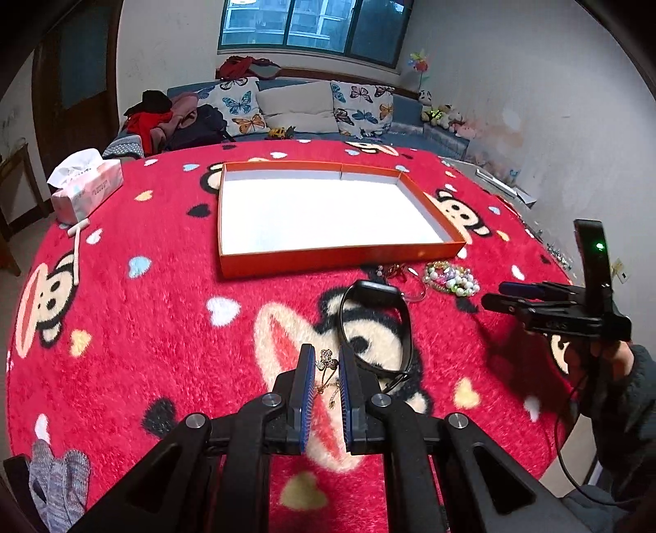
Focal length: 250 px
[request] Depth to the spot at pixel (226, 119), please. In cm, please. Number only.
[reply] 123.7
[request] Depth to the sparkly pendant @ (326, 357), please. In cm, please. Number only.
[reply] 19.2
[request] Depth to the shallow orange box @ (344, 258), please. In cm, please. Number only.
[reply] 24.8
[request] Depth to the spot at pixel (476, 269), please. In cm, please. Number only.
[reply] 31.1
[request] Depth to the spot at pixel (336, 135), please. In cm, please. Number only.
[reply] 157.8
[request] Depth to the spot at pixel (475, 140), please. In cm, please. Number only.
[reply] 164.3
